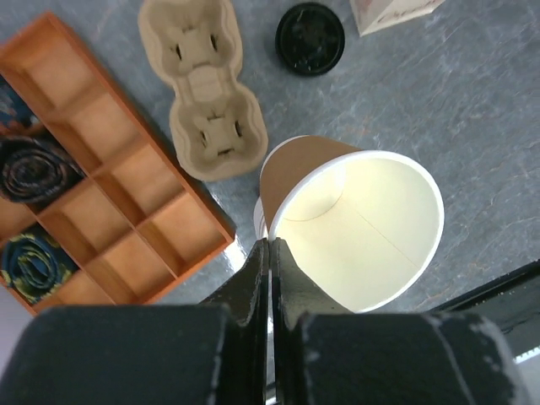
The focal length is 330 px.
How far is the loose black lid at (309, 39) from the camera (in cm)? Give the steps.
True span ≈ 9.0 cm
Edges: (275, 39), (344, 39)
Apparent span = 344 − 275 = 69 px
Depth = focal length × true span / apparent span = 330 × 9.0 / 69 = 43.0 cm
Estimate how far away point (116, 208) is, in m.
0.409
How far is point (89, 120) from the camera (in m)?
0.436
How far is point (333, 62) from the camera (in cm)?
43.7
